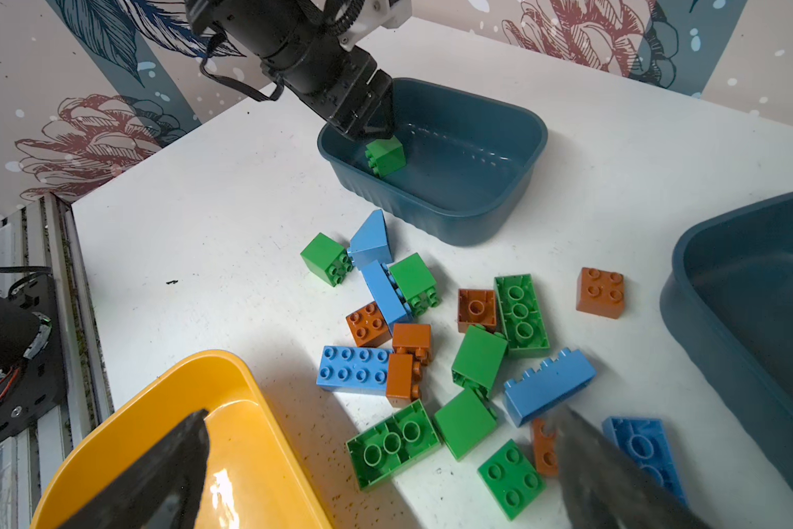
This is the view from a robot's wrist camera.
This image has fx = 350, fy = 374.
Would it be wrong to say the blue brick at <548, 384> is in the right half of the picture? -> No
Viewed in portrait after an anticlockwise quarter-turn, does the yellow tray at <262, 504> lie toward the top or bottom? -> Bottom
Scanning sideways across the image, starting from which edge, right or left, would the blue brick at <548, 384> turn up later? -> Left
